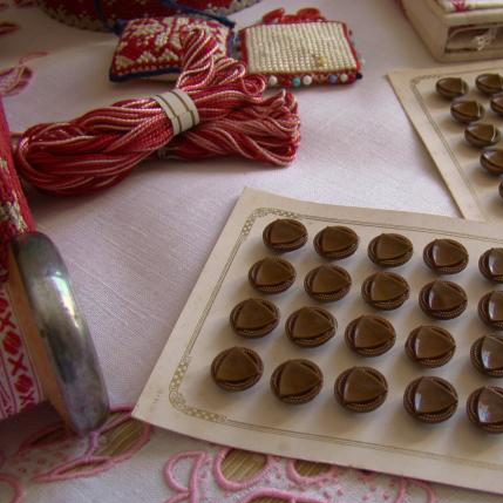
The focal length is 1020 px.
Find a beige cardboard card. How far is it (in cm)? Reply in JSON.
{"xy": [391, 421], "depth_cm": 30.2}
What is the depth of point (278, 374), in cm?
30.3
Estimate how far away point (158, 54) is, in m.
0.386
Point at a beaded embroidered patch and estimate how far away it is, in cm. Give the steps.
Location: (160, 46)
Edges: (111, 61), (226, 26)
Size in the image = √((226 - 111)² + (61 - 26)²) = 120 px
Actual size ≈ 4.6 cm
Distance = focal length × actual size / size in the image = 1020 × 4.6 / 120 = 39.1 cm
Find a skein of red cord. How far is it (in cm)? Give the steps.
Location: (153, 131)
Edges: (17, 164), (293, 99)
Size in the image = √((293 - 17)² + (164 - 99)²) = 284 px
Actual size ≈ 10.1 cm
Distance = focal length × actual size / size in the image = 1020 × 10.1 / 284 = 36.3 cm
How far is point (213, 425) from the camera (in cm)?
30.0
